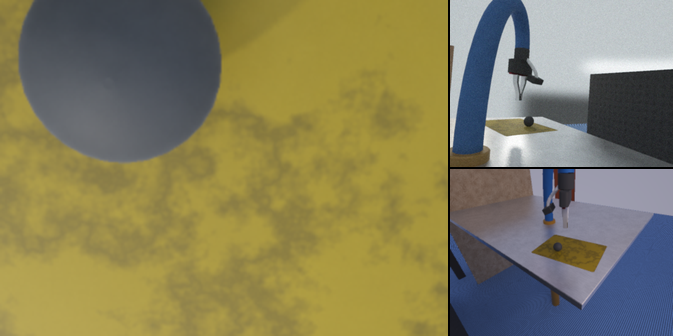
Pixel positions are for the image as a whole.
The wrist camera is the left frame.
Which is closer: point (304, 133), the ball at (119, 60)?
ball at (119, 60)
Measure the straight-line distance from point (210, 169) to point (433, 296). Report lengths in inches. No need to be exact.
3
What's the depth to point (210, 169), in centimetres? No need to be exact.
19
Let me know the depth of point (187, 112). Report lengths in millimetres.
146
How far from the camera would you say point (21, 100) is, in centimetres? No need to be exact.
18
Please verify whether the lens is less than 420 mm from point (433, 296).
yes
